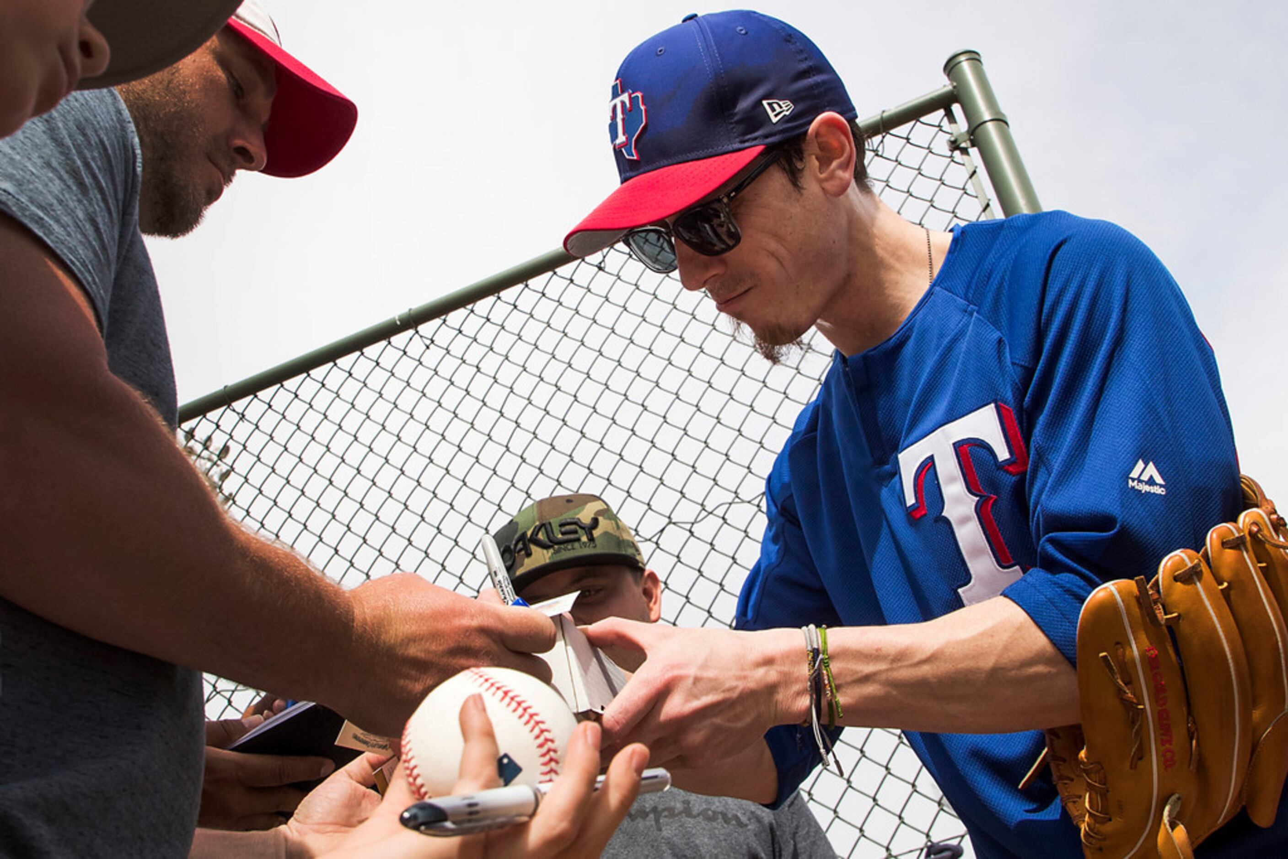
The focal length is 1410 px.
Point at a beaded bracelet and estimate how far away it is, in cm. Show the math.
Location: (819, 693)
Edge pixels: (810, 624), (841, 777)
Apparent span = √((841 - 810)² + (777 - 624)²) = 156 px
True span ≈ 9.0 cm
Depth = focal length · true span / apparent span = 1410 · 9.0 / 156 = 81.3 cm
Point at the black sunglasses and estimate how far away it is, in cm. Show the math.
Location: (694, 228)
Edge pixels: (639, 260), (780, 155)
Apparent span = √((780 - 639)² + (260 - 155)²) = 176 px
True span ≈ 12.1 cm
Depth = focal length · true span / apparent span = 1410 · 12.1 / 176 = 96.9 cm
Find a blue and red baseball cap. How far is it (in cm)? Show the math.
Location: (703, 114)
Edge pixels: (564, 240), (804, 34)
Apparent span = √((804 - 564)² + (240 - 34)²) = 316 px
True span ≈ 21.8 cm
Depth = focal length · true span / apparent span = 1410 · 21.8 / 316 = 97.3 cm
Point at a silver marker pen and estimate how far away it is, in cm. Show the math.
Location: (499, 805)
Edge pixels: (401, 820), (668, 777)
Apparent span = √((668 - 401)² + (820 - 777)²) = 270 px
True span ≈ 10.8 cm
Depth = focal length · true span / apparent span = 1410 · 10.8 / 270 = 56.4 cm
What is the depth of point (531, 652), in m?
0.799
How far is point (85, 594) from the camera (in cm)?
63.5
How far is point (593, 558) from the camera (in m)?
1.213
